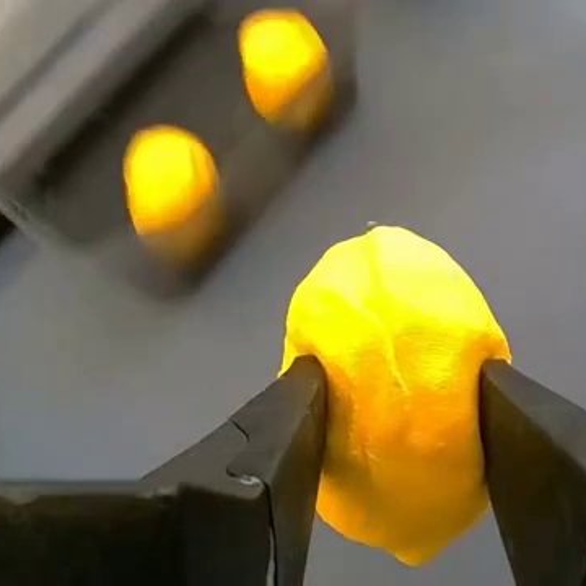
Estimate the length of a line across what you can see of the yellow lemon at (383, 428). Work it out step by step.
Real size ~ 6.3 cm
Edge pixels: (366, 542), (414, 235)
Size in pixels = sqrt((414 - 366)**2 + (542 - 235)**2) = 311 px
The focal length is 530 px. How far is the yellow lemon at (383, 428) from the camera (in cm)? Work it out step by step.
Distance from the camera = focal length * real size / size in pixels = 530 * 6.3 / 311 = 10.7 cm
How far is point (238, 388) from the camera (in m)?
0.27
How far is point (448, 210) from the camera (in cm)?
28.0
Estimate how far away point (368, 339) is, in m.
0.10
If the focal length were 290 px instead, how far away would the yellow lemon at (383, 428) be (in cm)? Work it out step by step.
Distance from the camera = focal length * real size / size in pixels = 290 * 6.3 / 311 = 5.9 cm
